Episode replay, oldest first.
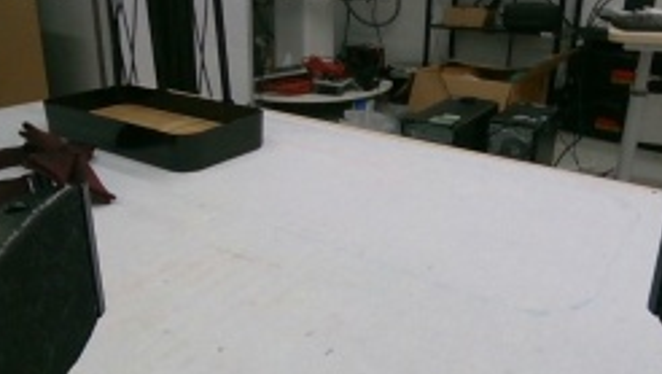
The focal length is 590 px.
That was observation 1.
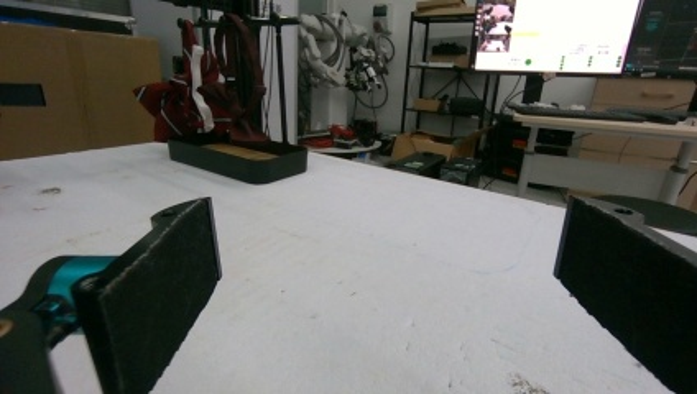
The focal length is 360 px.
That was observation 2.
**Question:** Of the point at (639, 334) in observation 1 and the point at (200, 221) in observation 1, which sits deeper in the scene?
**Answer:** point at (200, 221) in observation 1

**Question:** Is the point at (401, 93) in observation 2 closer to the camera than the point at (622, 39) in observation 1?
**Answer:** no

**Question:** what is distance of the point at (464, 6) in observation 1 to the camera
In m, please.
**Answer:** 3.19

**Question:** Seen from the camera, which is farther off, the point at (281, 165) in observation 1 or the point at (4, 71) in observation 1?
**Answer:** point at (4, 71) in observation 1

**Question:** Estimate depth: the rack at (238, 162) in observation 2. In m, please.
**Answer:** 0.43

